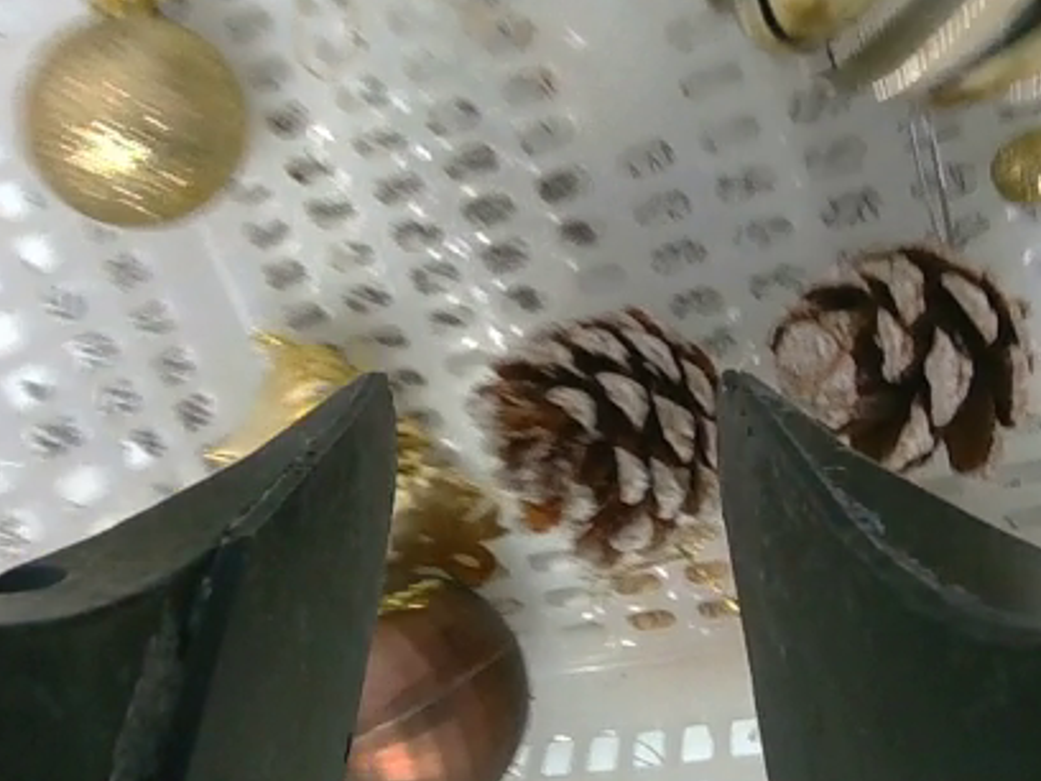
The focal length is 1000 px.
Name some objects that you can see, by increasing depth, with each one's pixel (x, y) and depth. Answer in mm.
1. brown pine cone: [914, 358]; 141 mm
2. shiny gold ornament: [445, 524]; 213 mm

